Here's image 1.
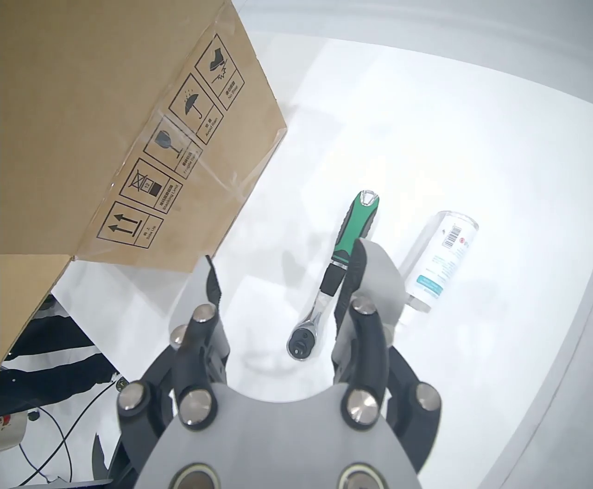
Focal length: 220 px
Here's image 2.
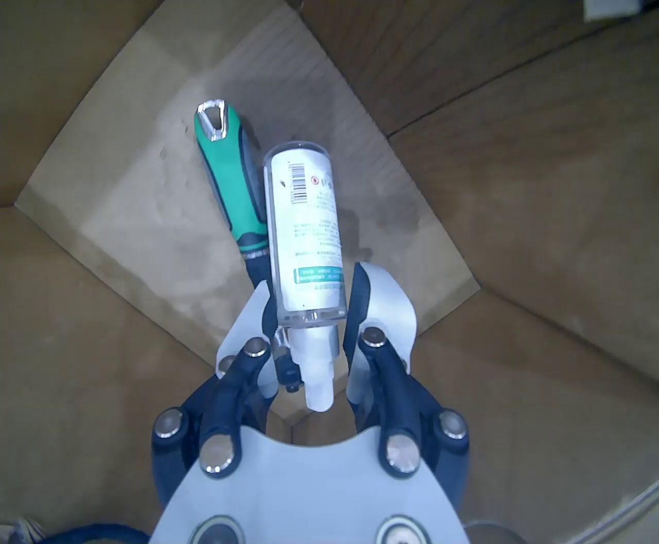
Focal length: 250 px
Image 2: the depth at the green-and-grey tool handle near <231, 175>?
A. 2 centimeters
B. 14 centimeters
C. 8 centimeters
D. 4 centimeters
B
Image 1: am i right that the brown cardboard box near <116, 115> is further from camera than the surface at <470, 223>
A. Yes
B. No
B
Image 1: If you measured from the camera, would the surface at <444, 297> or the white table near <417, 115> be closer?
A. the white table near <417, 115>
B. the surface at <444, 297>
B
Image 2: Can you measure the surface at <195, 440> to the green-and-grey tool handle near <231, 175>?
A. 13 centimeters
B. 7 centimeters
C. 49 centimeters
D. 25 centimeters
A
